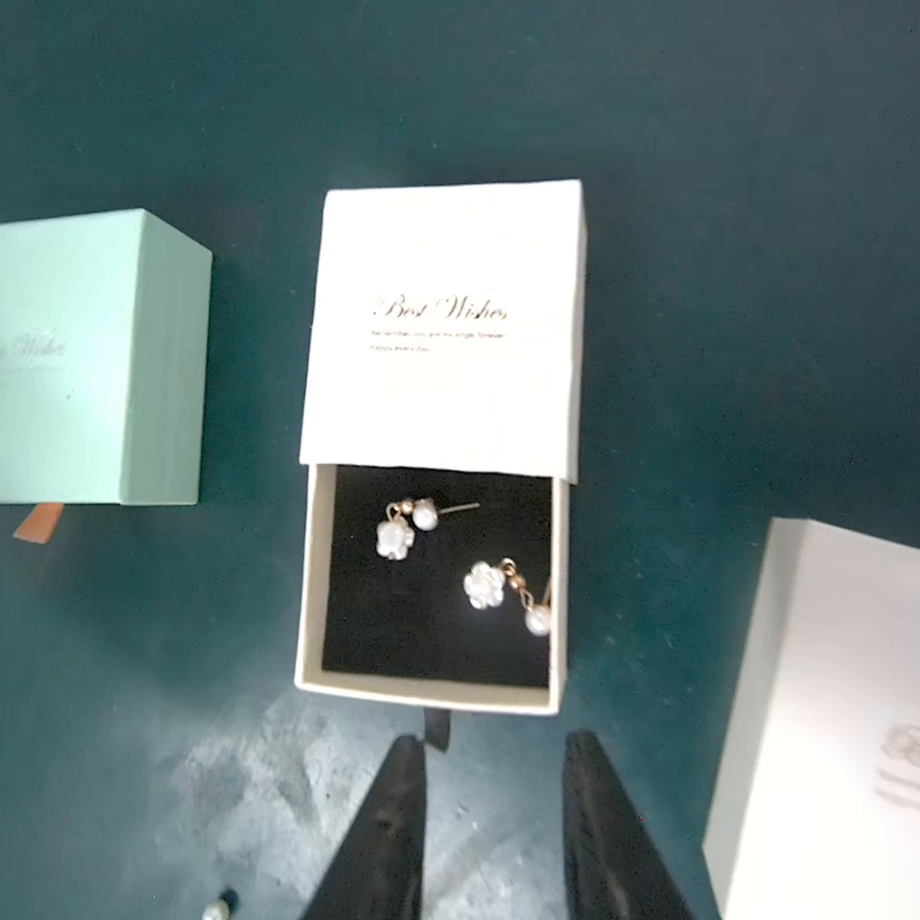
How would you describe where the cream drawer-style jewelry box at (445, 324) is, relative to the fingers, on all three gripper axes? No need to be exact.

1 centimeter left, 4 centimeters up and 11 centimeters forward

